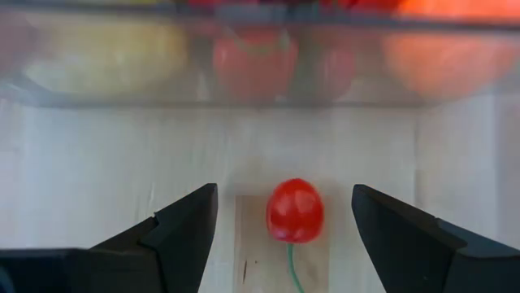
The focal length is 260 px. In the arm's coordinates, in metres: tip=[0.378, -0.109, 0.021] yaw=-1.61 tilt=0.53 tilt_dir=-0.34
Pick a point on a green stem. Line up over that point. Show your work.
Green stem: at (290, 260)
Going straight down, the gripper lands at: (286, 195)
Gap right in the image ≈ 0.004 m
Gap up in the image ≈ -0.029 m
Image right, in the arm's axes = (cos(yaw), sin(yaw)) = (cos(-1.61), sin(-1.61)) = (-0.039, -0.999)
Image up, in the arm's axes = (-sin(yaw), cos(yaw)) = (0.999, -0.039)
Move = gap right * image right + gap up * image up = 0.004 * (-0.039, -0.999) + (-0.029) * (0.999, -0.039) = (-0.029, -0.003) m
Goal = tip + move = (0.378, -0.109) + (-0.029, -0.003) = (0.349, -0.112) m
Distance to move = sqrt((-0.029)^2 + (-0.003)^2) = 0.029 m
Lined up already (within 0.02 m)? 0.029 >= 0.02, so no
